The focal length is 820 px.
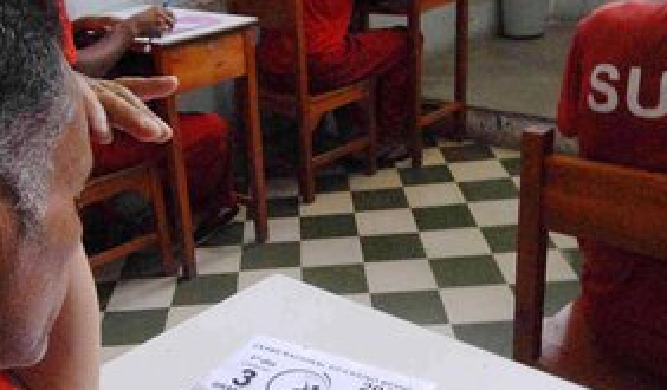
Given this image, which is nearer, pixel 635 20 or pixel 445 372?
pixel 445 372

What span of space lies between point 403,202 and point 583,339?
2.01m

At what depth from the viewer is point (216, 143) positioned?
322 centimetres

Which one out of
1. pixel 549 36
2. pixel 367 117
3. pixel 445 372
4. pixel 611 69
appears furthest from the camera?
pixel 549 36

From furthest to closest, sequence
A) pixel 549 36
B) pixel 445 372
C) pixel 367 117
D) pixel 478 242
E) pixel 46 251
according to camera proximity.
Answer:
pixel 549 36, pixel 367 117, pixel 478 242, pixel 445 372, pixel 46 251

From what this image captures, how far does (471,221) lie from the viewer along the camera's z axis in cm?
330

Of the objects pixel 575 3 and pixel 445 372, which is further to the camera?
pixel 575 3

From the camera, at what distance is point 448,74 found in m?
4.91

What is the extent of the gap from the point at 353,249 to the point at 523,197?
1.84 m

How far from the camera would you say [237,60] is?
2972 millimetres

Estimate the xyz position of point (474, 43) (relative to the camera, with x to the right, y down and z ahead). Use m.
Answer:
(0.90, -0.97, 5.56)

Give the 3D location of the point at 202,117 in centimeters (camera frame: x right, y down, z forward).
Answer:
(-53, -31, 328)

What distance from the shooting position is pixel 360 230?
3.31 meters

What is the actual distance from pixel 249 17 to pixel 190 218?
0.78 m

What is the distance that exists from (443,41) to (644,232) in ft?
13.8

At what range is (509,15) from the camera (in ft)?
18.2

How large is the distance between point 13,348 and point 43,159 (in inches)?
6.3

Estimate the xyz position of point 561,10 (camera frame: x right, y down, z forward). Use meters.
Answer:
(1.54, -1.25, 5.92)

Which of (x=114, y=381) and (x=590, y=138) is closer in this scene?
(x=114, y=381)

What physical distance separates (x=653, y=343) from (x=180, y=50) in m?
1.85

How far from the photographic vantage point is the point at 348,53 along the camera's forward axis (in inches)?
143

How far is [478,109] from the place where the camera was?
4199 mm

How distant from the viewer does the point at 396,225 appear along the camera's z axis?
3.32 meters
